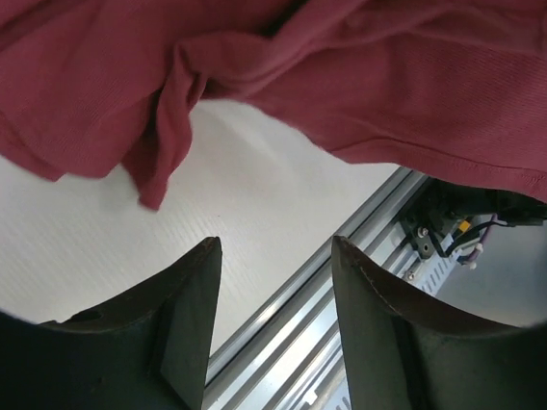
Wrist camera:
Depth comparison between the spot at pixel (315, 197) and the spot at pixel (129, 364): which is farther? the spot at pixel (315, 197)
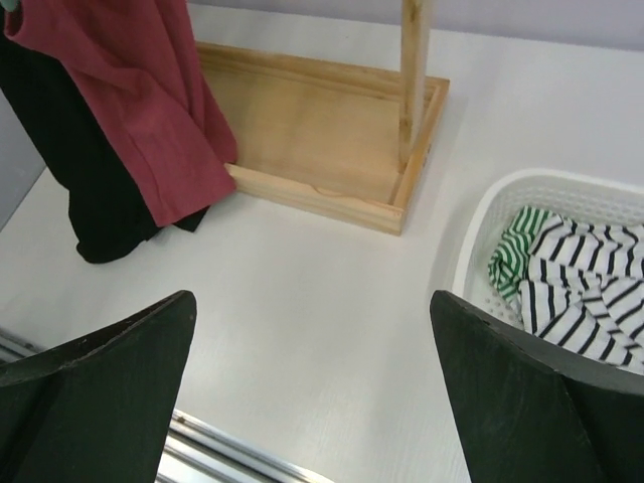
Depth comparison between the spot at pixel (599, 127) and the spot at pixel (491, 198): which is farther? the spot at pixel (599, 127)
